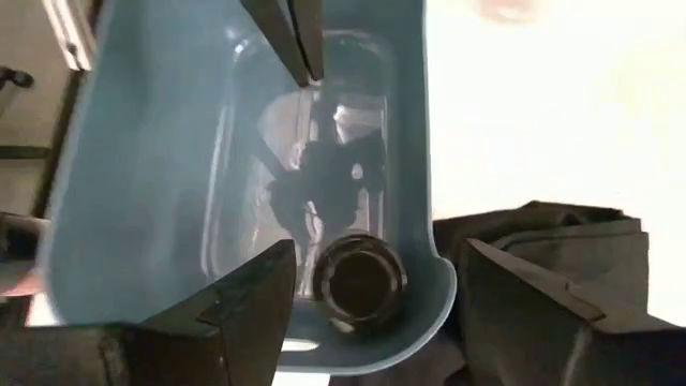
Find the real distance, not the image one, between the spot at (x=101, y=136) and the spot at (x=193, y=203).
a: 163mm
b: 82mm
b
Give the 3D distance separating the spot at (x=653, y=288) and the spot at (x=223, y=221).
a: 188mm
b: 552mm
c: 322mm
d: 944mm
c
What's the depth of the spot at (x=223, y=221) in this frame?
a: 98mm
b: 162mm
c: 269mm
c
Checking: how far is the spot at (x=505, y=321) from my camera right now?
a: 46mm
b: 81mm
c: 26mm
b
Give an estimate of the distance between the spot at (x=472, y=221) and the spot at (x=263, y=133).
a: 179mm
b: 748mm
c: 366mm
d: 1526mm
a
